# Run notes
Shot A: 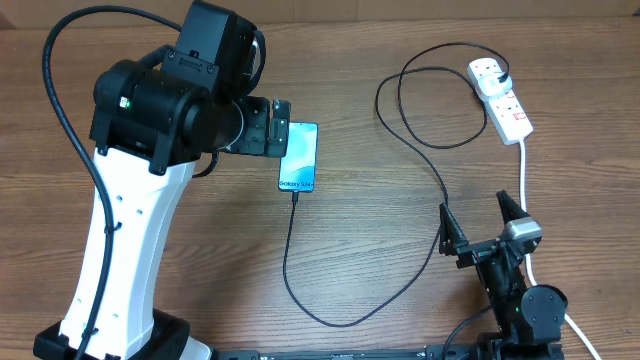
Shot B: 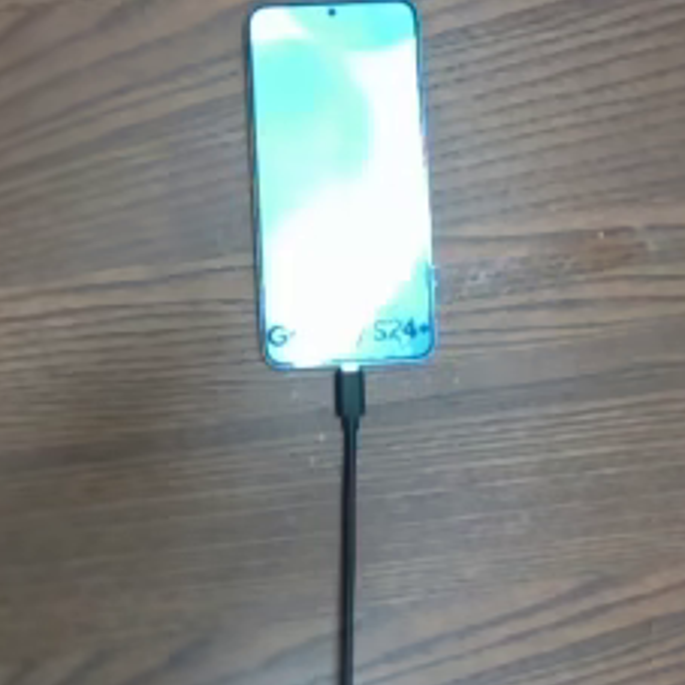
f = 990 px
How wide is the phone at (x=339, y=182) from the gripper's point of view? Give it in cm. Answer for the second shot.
7.6 centimeters
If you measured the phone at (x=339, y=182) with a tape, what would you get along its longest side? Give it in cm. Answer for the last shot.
15.8 centimeters
